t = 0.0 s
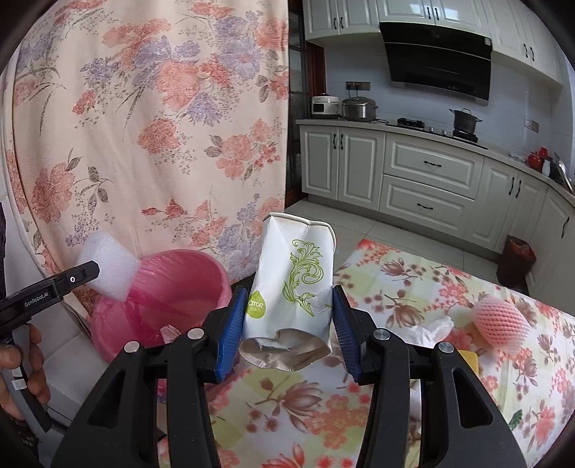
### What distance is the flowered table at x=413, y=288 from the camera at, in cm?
35.7 cm

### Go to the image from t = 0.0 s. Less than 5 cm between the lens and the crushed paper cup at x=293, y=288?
No

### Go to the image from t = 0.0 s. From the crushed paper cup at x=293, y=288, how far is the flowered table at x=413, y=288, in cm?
33.9 cm

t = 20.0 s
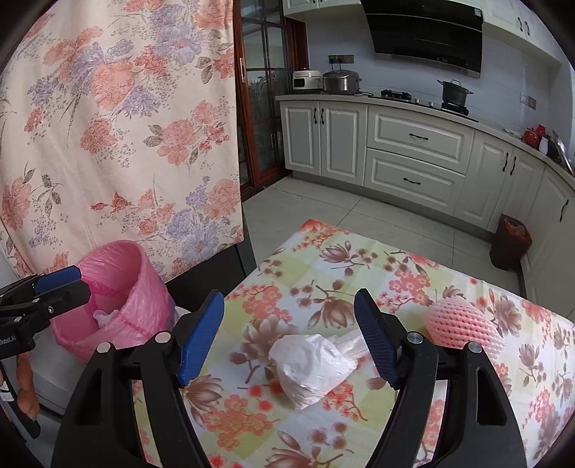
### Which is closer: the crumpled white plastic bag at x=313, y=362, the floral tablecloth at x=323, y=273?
The crumpled white plastic bag

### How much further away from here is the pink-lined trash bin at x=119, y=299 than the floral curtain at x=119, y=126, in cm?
7.9 cm

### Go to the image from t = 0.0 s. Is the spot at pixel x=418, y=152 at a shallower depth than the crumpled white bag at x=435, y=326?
No

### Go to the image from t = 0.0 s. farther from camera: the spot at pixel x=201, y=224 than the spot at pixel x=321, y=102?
No

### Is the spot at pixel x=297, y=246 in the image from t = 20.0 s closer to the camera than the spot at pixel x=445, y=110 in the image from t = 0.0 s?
Yes

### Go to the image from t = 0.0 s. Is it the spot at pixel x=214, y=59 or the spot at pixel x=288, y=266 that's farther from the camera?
The spot at pixel x=214, y=59

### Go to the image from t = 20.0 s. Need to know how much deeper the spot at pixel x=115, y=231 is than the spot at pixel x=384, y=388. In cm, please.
19.9 cm

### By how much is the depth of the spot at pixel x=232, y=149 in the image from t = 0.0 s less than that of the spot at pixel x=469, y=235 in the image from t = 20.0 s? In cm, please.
76.0 cm

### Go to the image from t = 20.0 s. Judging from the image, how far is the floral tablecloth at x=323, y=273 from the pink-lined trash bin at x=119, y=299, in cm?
46.0 cm

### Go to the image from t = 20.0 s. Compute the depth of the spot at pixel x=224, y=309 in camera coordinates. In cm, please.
31.0 cm

